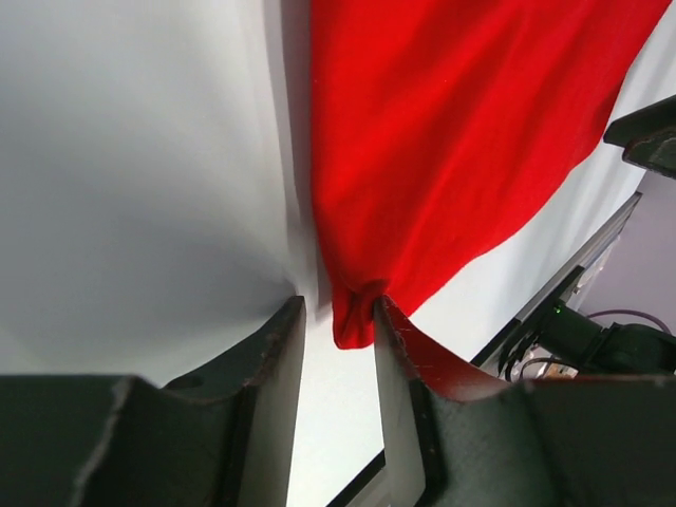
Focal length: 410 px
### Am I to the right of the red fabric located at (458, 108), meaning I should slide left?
nope

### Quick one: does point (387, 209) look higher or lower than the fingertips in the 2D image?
higher

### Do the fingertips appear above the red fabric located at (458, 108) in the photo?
nope

